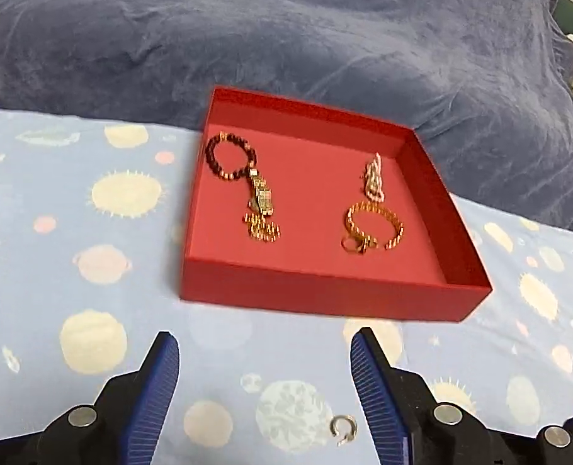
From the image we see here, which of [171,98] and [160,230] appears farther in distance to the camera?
[171,98]

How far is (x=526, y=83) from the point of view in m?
1.02

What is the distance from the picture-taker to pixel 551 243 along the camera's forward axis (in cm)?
47.2

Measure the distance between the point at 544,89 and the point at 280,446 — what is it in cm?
134.9

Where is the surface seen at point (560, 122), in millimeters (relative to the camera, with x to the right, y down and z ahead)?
(843, -342, 949)

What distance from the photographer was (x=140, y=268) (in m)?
0.27

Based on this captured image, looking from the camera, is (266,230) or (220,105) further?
(220,105)

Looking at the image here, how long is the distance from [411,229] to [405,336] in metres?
0.13

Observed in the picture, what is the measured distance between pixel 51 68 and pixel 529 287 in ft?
3.09

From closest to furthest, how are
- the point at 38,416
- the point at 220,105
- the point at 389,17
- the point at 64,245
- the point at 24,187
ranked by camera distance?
the point at 38,416
the point at 64,245
the point at 24,187
the point at 220,105
the point at 389,17

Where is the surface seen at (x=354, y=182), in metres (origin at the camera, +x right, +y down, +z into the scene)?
(0.073, -0.054, 0.414)

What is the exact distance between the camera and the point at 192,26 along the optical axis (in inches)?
27.63

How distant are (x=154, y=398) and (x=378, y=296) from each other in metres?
0.21

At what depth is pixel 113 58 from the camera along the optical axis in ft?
2.29

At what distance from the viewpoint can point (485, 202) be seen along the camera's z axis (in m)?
0.93

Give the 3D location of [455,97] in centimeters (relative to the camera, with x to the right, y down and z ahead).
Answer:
(40.5, -32.3, 83.1)

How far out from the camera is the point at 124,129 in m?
0.38

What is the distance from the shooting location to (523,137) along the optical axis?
34.33 inches

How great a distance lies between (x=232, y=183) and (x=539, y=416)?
362mm

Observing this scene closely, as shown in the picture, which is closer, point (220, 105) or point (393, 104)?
point (220, 105)

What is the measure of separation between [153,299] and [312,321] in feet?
0.38

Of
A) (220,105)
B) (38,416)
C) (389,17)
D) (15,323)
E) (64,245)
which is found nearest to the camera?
(38,416)

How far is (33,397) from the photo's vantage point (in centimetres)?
18.1
